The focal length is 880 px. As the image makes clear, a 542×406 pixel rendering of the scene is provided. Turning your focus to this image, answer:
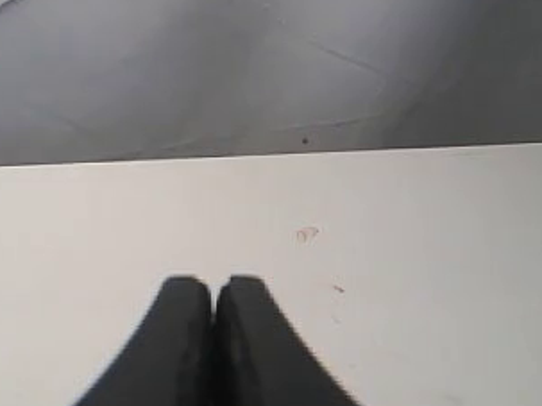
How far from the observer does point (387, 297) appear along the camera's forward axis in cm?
52.8

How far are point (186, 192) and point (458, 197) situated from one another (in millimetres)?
194

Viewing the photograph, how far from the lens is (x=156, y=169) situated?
69.0cm

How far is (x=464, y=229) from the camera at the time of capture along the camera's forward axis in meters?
0.596

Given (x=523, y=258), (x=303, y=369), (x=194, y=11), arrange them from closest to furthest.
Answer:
1. (x=303, y=369)
2. (x=523, y=258)
3. (x=194, y=11)

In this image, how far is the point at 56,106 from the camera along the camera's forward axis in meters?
0.929

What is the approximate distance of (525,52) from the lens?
0.945 metres

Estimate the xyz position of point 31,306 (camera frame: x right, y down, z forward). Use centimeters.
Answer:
(-14.4, 6.2, 52.7)

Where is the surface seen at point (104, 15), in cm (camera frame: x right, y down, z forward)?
(-17.0, -19.2, 88.3)

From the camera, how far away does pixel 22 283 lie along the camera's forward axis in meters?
0.548

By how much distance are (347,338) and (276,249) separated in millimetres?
102

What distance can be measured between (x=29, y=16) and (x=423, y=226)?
48.6 cm

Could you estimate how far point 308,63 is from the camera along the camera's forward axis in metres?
0.934

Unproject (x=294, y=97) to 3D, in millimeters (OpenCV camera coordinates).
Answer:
(25, -114, 953)

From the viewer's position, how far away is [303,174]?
0.673 meters

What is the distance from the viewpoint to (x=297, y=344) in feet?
0.316

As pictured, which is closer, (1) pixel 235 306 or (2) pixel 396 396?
(1) pixel 235 306

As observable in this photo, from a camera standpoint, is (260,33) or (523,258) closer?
(523,258)

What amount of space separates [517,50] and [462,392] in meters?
0.573

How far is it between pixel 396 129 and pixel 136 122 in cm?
28.6

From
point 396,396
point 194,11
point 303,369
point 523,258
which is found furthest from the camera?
point 194,11

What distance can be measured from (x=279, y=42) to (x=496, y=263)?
0.433 metres

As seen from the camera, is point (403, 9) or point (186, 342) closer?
point (186, 342)
